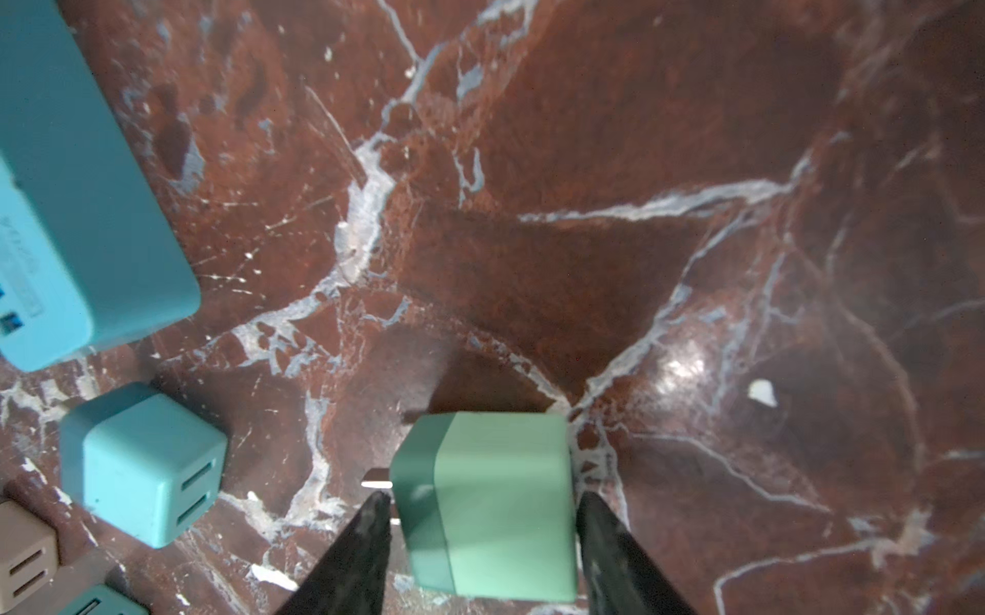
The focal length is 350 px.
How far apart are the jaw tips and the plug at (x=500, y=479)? Around 1.9 cm, I'd say.
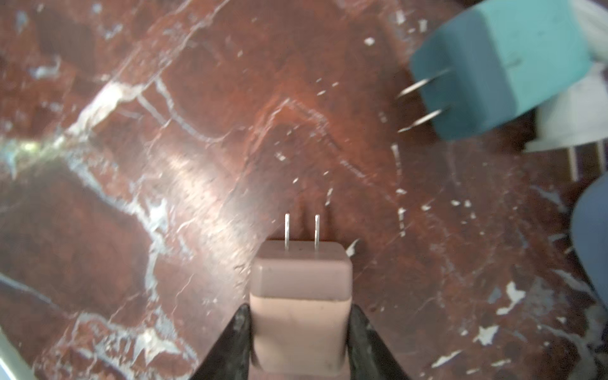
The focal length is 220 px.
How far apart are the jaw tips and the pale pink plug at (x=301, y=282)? Around 2.1 cm, I'd say.
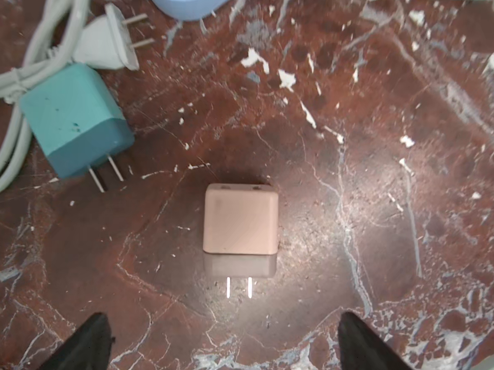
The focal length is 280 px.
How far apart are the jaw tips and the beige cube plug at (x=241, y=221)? Around 6.4 cm, I'd say.
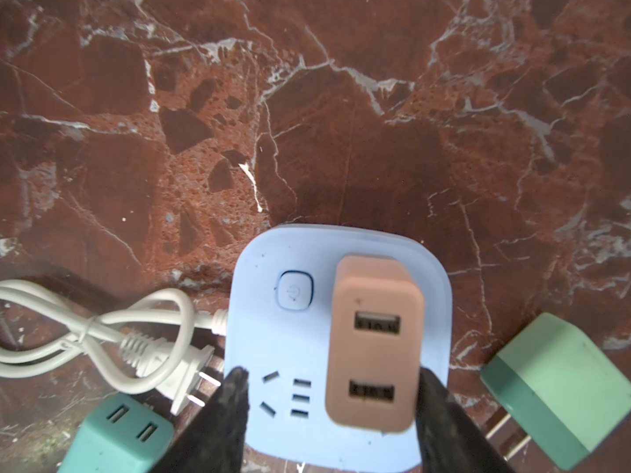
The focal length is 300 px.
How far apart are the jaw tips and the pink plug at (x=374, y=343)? Around 2.5 cm, I'd say.
